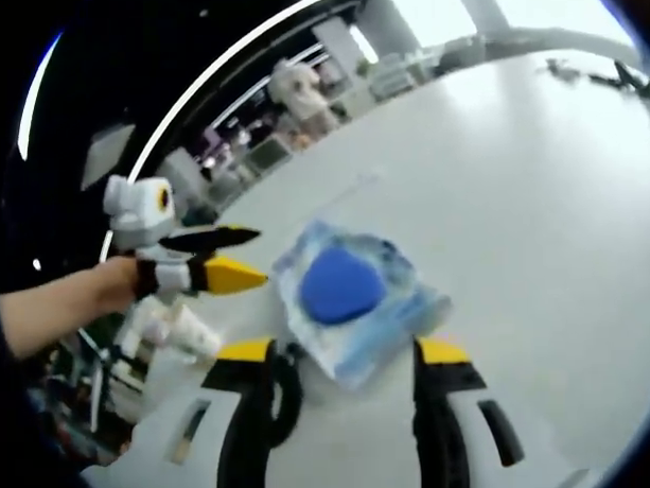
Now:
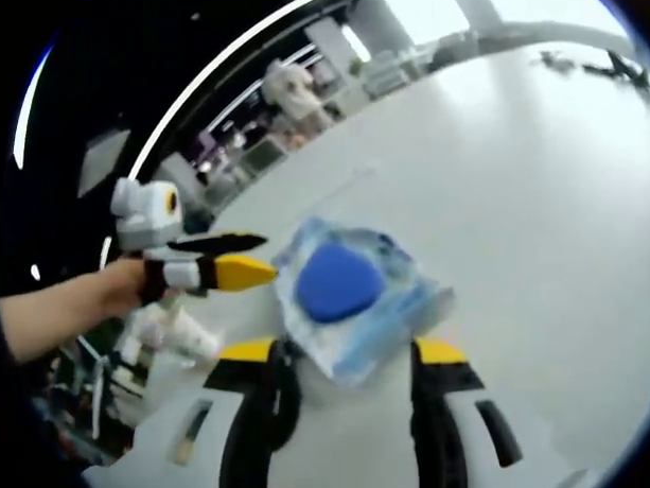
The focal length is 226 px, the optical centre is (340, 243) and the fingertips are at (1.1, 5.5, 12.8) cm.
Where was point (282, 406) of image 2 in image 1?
[284, 405]
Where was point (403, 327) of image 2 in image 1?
[402, 332]
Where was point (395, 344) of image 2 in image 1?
[395, 348]
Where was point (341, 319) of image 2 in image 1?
[344, 322]
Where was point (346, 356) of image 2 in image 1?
[347, 358]
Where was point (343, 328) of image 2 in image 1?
[344, 331]
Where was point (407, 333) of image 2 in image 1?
[407, 338]
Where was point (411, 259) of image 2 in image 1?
[412, 267]
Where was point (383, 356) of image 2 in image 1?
[383, 359]
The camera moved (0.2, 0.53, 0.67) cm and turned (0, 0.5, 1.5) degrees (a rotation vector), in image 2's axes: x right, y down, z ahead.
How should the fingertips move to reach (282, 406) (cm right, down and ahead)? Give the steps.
Same point in image 1: (284, 405)
Lens distortion: too large to triangulate
Depth ≈ 14.8 cm
Right of the camera ≈ -4.8 cm
Down from the camera ≈ 13.7 cm
Offset = (right, down, depth) − fingertips = (-4.8, 13.7, 14.8) − (1.1, 5.5, 12.8) = (-5.9, 8.2, 2.0) cm
If I closed now, would that point be between the fingertips? no
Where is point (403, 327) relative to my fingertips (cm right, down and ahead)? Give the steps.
Same point in image 1: (402, 332)
Lens distortion: small
Without the rotation = (402, 332) rotated by (0, -0.5, -1.5) degrees = (402, 330)
Shift in y = 330 − 327 = 3 px, too small to triangulate
Depth ≈ 13.8 cm
Right of the camera ≈ 4.2 cm
Down from the camera ≈ 5.6 cm
Offset = (right, down, depth) − fingertips = (4.2, 5.6, 13.8) − (1.1, 5.5, 12.8) = (3.1, 0.1, 1.0) cm
If I closed now, would that point be between the fingertips? maybe
